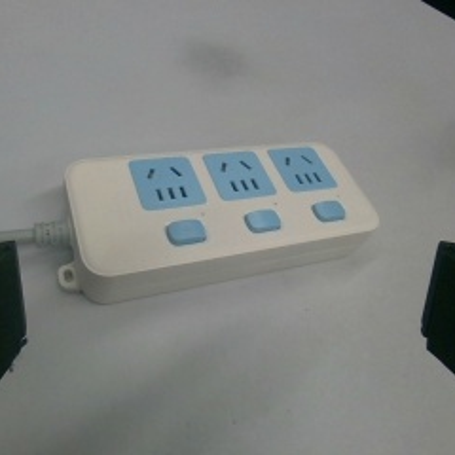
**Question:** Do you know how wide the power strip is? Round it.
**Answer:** About 7 cm across.

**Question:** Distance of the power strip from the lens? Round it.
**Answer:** The camera is 20 cm from the power strip.

